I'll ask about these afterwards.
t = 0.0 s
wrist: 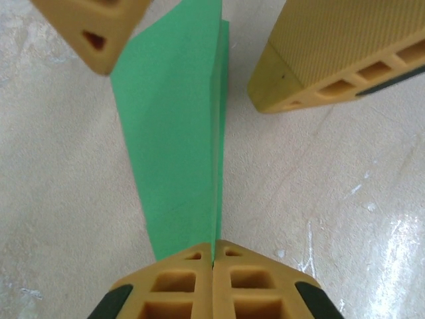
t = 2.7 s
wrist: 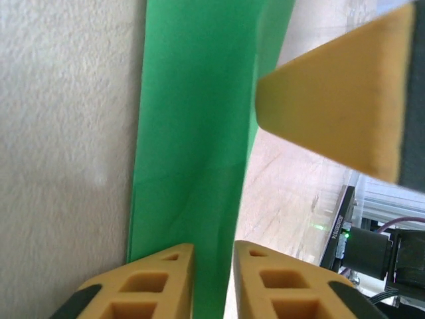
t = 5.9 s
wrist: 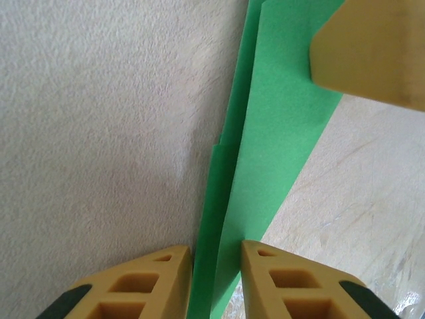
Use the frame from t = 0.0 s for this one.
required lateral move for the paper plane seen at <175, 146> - left
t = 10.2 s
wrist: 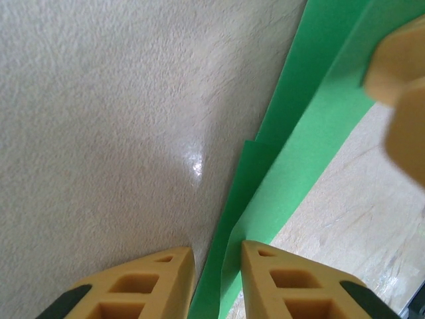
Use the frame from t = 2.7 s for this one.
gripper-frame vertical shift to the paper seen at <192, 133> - up by 4 cm
